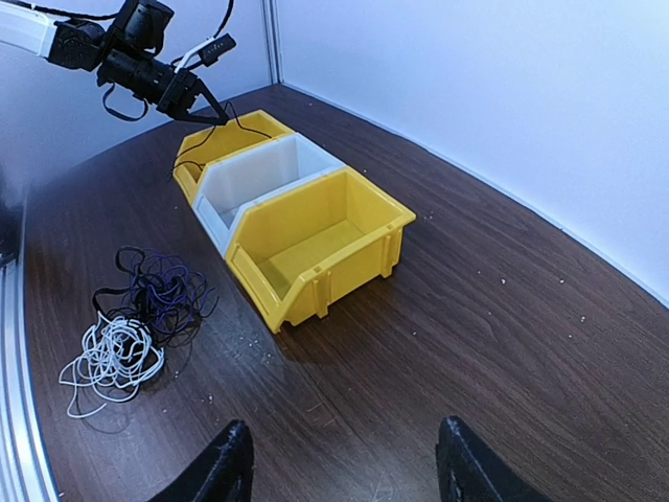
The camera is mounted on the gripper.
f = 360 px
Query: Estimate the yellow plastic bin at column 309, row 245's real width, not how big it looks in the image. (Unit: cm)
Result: Something like 18.1 cm.
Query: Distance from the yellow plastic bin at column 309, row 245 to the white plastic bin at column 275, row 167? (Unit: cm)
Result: Looks like 14.0 cm.
